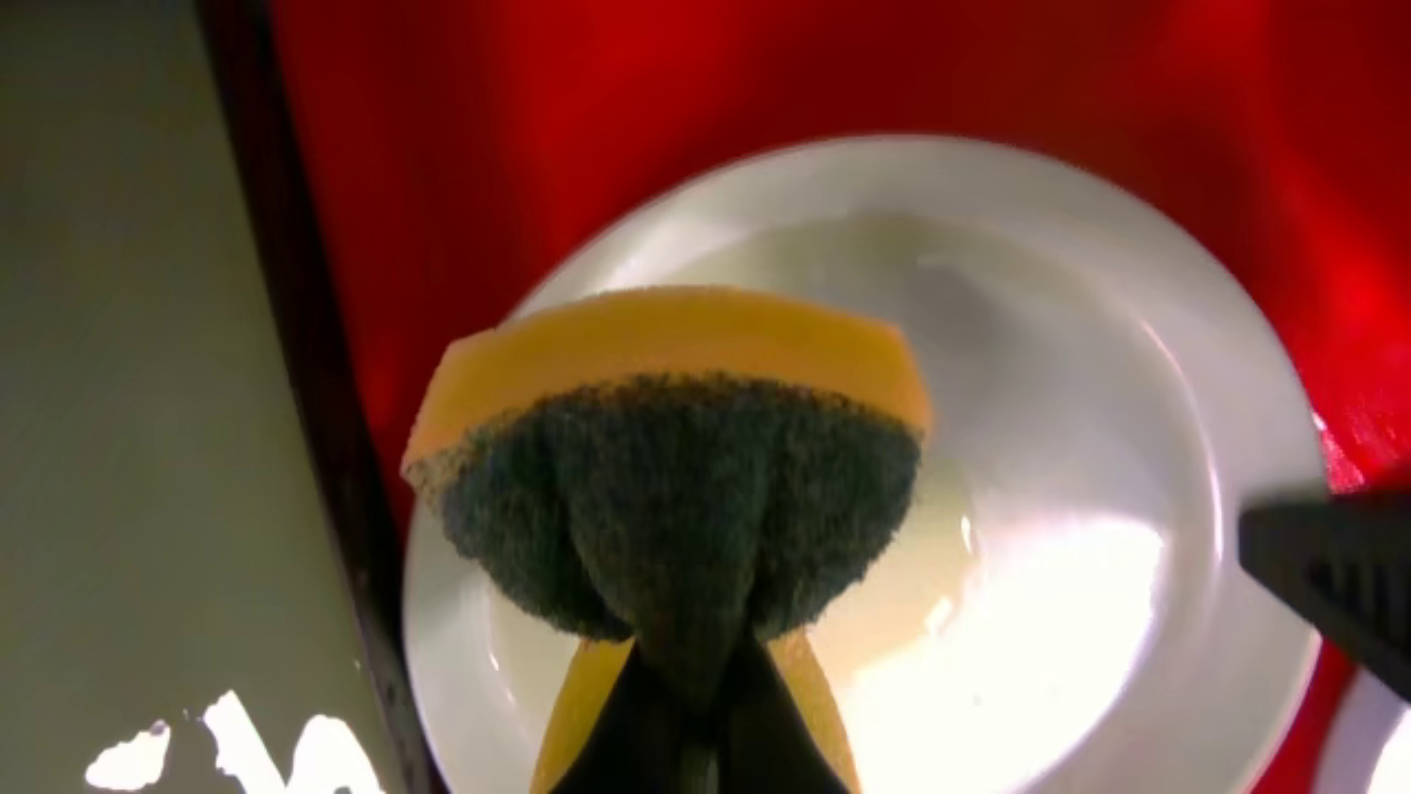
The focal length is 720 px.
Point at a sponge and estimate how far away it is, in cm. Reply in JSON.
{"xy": [664, 451], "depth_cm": 7.4}
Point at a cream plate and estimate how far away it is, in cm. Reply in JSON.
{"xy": [1061, 653], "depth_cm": 17.3}
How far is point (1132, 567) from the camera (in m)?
0.169
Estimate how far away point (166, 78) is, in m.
0.135
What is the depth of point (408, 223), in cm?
14.3
